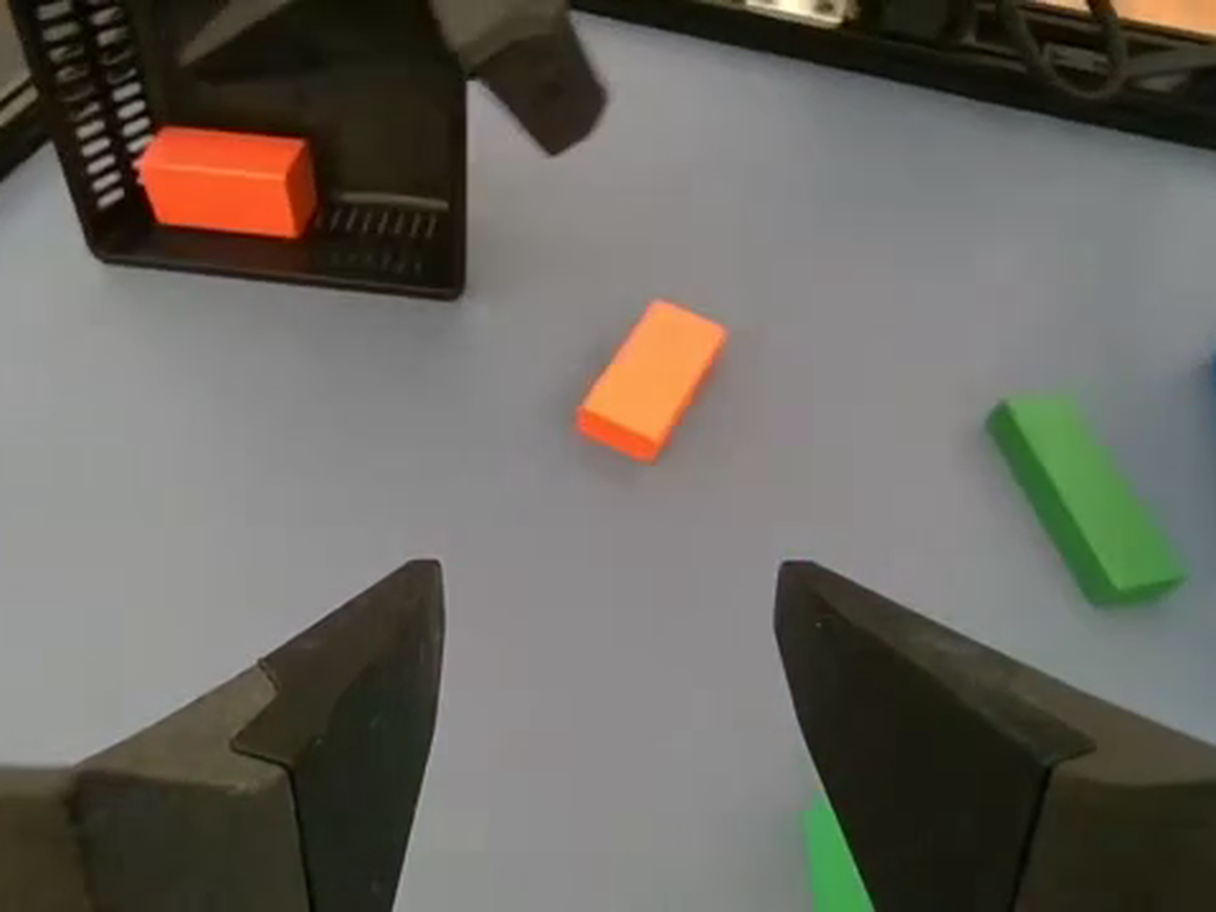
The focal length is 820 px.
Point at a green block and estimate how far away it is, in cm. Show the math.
Pixel: (1105, 533)
Edges: (1025, 396), (1145, 599)
Span in the image = sqrt((1145 - 1025)^2 + (599 - 396)^2) = 236 px
Actual span ≈ 7.7 cm
Distance = focal length * actual span / span in the image = 820 * 7.7 / 236 = 26.8 cm
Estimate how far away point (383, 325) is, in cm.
32.2
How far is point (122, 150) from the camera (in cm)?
32.1
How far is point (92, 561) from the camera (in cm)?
26.3
